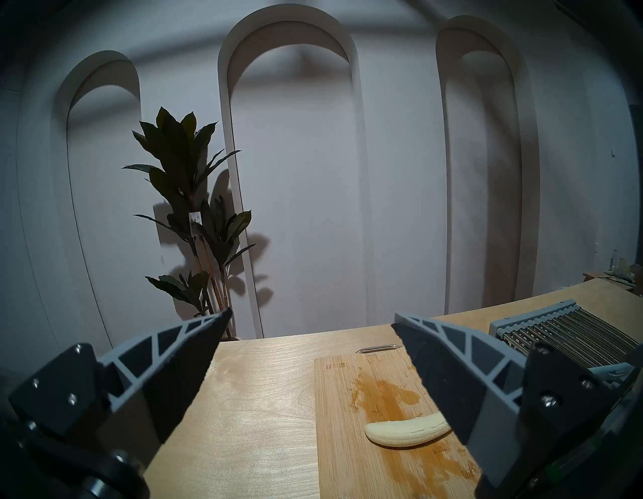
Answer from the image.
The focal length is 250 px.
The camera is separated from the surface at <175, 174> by 1.1 m.
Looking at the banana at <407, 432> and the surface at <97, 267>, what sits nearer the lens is the banana at <407, 432>.
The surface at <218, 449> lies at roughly 0.3 m from the camera.
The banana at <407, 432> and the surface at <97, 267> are 2.2 m apart.
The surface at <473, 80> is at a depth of 1.5 m.
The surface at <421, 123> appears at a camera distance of 1.4 m.
